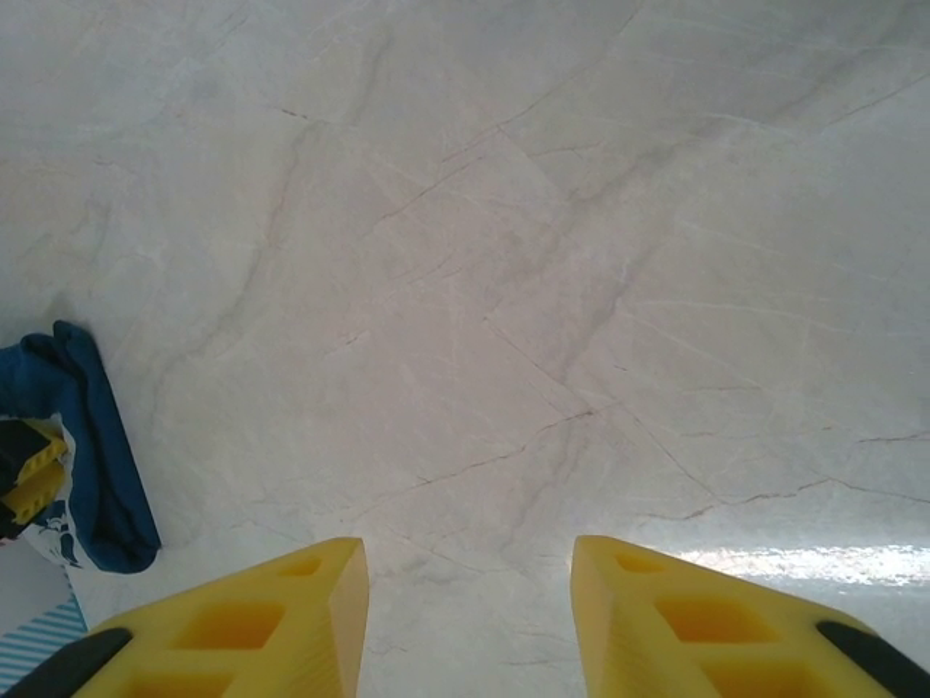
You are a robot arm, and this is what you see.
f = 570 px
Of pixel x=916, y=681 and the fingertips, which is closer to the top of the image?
the fingertips
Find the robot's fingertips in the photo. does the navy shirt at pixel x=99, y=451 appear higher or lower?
higher
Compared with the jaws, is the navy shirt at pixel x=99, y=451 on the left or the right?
left
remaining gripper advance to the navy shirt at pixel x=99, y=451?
about 29.0 cm
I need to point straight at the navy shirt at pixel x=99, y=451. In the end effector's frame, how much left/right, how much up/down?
28.1 cm to the left, 19.1 cm down
